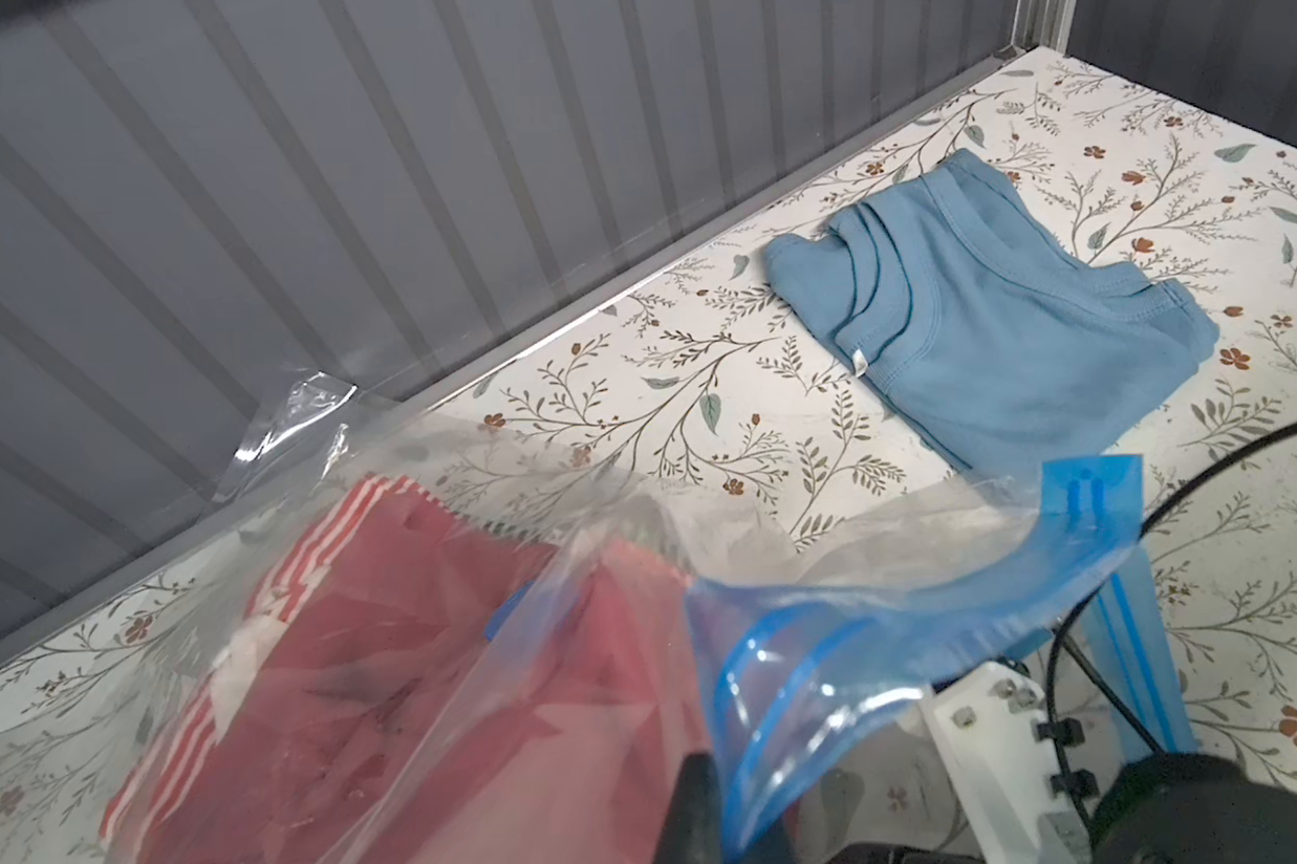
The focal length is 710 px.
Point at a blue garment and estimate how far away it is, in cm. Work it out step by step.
Location: (1023, 352)
Edges: (874, 194), (1125, 429)
Size in pixels = √((1125 - 874)² + (429 - 194)²) = 344 px
Actual size ≈ 23.2 cm
Depth = focal length · actual size / size in pixels = 710 · 23.2 / 344 = 47.9 cm
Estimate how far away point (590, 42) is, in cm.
47.2
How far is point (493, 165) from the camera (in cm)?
47.9
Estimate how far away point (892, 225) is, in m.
0.513
